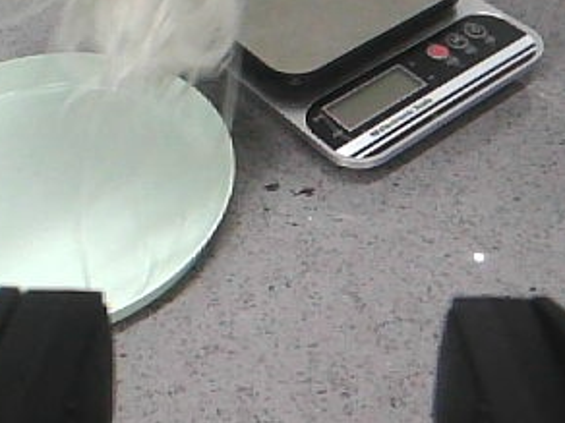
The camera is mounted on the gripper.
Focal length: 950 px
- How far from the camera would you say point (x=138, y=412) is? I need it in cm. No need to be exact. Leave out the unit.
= 38
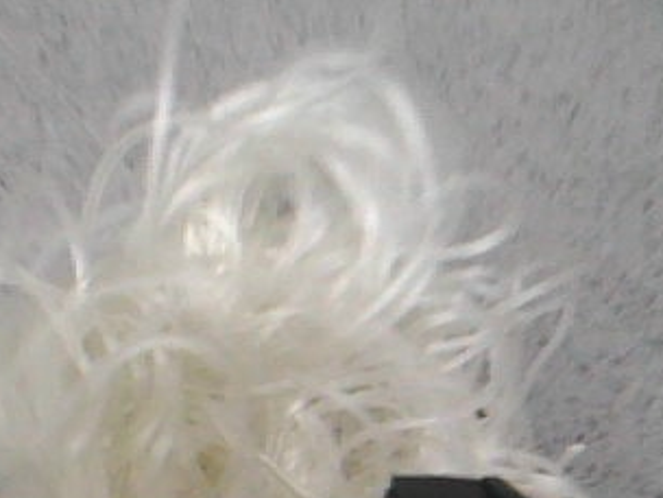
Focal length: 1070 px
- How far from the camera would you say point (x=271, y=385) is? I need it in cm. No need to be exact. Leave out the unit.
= 18
